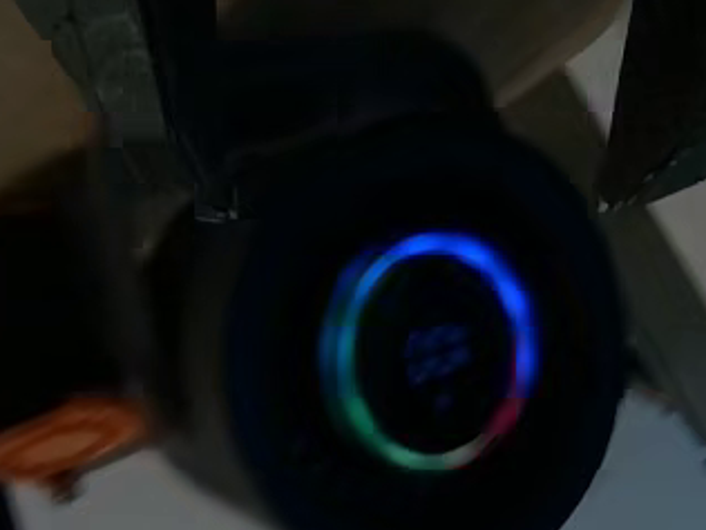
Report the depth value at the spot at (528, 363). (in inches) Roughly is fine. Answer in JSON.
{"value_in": 12}
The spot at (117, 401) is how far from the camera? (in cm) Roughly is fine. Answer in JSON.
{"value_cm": 32}
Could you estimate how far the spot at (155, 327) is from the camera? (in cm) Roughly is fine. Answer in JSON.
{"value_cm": 27}
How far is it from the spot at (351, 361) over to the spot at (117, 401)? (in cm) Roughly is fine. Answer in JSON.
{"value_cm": 10}
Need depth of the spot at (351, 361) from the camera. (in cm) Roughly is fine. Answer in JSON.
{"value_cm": 28}
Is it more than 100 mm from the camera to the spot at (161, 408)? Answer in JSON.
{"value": true}
